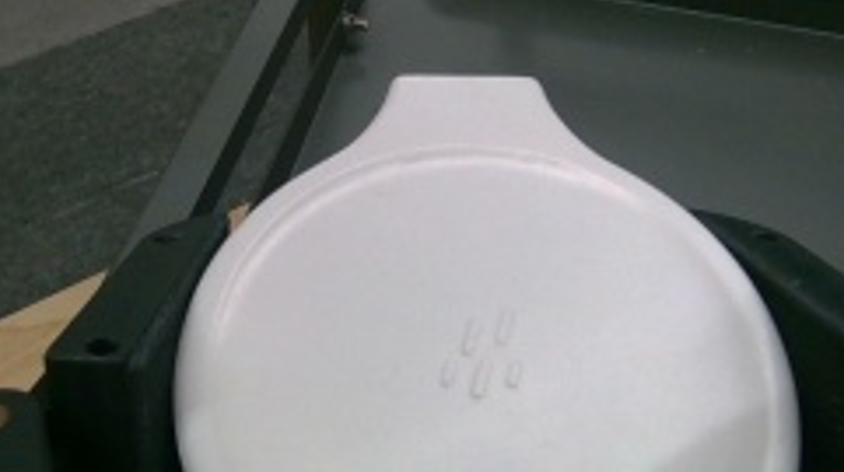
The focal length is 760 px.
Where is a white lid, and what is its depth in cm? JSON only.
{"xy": [485, 403], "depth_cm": 7.8}
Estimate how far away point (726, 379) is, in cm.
7.8
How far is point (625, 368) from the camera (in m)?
0.08
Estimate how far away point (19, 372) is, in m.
0.41
